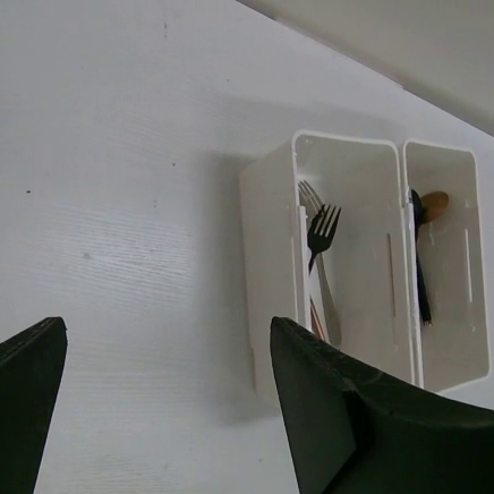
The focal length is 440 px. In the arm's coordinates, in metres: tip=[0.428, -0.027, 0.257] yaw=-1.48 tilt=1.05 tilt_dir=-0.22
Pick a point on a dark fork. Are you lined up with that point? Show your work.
Dark fork: pixel (323, 226)
Going straight down, the gripper lands at: (36, 320)
Error right in the image ≈ 0.288 m
Error up in the image ≈ 0.096 m
Image right, in the arm's axes = (cos(yaw), sin(yaw)) = (cos(-1.48), sin(-1.48)) = (0.091, -0.996)
Image up, in the arm's axes = (-sin(yaw), cos(yaw)) = (0.996, 0.091)
Move = error right × image right + error up × image up = 0.288 × (0.091, -0.996) + 0.096 × (0.996, 0.091) = (0.122, -0.278) m
Target = tip + move = (0.428, -0.027) + (0.122, -0.278) = (0.550, -0.305) m
Length of the move = √(0.122² + (-0.278)²) = 0.304 m
Lined up (within 0.02 m)? 0.304 ≥ 0.02, so no
